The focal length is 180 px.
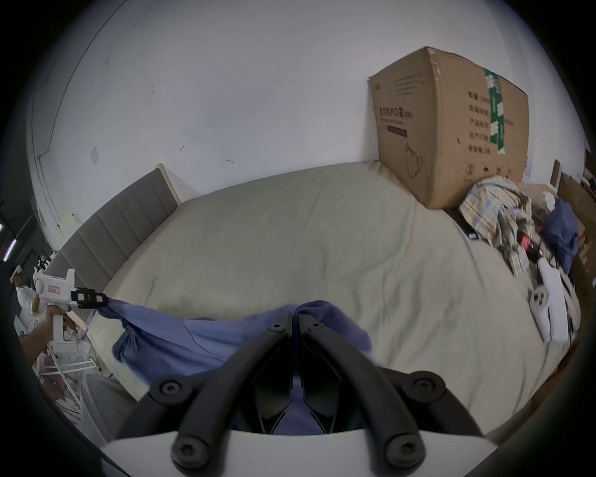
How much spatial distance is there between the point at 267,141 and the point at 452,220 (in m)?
0.99

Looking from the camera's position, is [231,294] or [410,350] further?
[231,294]

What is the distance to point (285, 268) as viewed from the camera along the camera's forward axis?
0.41 metres

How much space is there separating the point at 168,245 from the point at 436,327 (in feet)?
3.12

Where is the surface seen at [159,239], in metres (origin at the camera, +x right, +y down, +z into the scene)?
(-0.757, 0.001, 0.768)

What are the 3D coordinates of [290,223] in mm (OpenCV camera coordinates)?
(-24, -51, 561)

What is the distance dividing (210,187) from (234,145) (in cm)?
37.3

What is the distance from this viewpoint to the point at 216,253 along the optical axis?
52.2cm

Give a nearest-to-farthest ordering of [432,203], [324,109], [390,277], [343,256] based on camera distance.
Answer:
[390,277] → [343,256] → [432,203] → [324,109]

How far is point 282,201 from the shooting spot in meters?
0.70

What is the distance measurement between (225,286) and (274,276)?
0.13 m

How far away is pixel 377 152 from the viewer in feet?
2.96

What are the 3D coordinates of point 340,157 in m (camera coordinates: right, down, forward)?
(0.253, -0.484, 0.956)

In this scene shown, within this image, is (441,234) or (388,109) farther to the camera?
(388,109)

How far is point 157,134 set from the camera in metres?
0.88

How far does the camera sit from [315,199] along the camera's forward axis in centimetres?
65.0

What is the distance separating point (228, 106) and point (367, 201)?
0.95 meters

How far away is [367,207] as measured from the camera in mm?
534

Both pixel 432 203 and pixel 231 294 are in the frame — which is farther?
pixel 432 203

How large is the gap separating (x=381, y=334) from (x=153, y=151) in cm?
169.5

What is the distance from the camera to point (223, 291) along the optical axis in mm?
394

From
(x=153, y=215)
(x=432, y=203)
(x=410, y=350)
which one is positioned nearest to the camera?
(x=410, y=350)

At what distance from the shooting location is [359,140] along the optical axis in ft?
2.88
